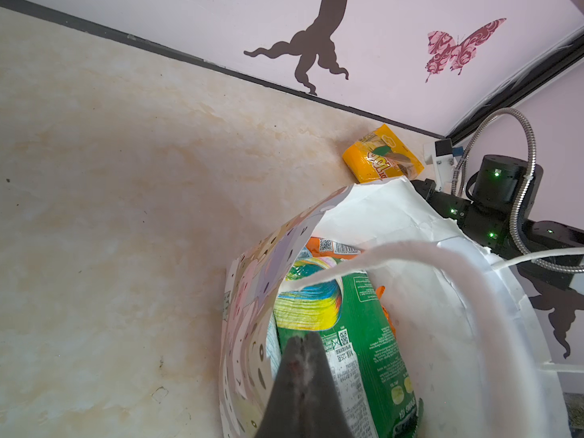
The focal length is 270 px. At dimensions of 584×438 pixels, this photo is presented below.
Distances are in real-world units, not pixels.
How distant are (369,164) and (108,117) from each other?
17.04 inches

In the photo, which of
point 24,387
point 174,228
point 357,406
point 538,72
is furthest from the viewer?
point 538,72

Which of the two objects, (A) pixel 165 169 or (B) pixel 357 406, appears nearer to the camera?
(B) pixel 357 406

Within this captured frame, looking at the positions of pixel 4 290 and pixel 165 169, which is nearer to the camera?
pixel 4 290

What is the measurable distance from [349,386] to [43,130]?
16.96 inches

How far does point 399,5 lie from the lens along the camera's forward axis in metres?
0.496

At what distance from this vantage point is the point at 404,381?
234mm

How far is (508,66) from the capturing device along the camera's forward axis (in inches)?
26.65

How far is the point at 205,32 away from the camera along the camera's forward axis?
47.7 cm

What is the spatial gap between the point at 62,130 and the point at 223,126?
8.39 inches

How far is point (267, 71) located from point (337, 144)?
211mm

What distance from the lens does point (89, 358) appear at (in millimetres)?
284

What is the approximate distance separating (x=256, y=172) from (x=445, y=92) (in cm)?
62.1

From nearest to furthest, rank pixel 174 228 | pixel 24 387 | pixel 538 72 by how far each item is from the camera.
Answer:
pixel 24 387 → pixel 174 228 → pixel 538 72

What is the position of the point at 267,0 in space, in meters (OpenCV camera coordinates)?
(-0.042, -0.360, 0.451)

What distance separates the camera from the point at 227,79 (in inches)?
19.89

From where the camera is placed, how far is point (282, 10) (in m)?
0.469

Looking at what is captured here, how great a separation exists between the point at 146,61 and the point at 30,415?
1.460ft

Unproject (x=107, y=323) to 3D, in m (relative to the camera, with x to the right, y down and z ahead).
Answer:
(-0.195, 0.102, 0.300)

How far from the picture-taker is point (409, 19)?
0.523 meters

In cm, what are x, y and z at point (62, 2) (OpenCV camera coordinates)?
(-35.3, -31.2, 40.3)

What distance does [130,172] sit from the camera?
36.5 cm

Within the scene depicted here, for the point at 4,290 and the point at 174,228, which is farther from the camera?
the point at 174,228
